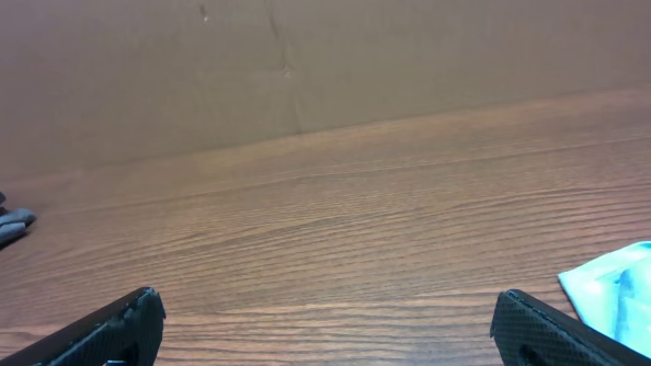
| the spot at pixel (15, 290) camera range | 41 cm |
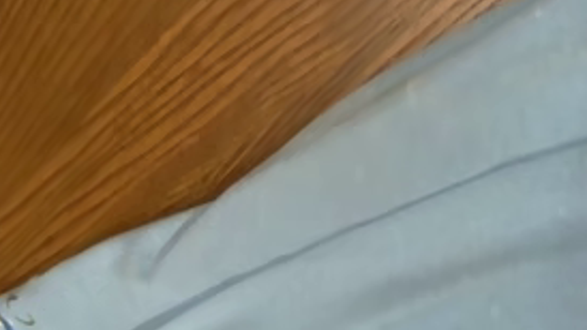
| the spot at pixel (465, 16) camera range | 29 cm |
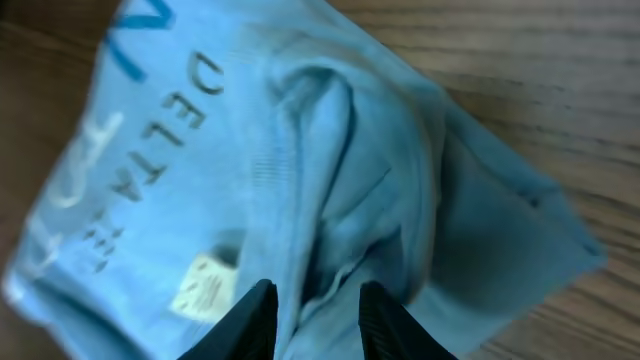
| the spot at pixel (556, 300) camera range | 11 cm |
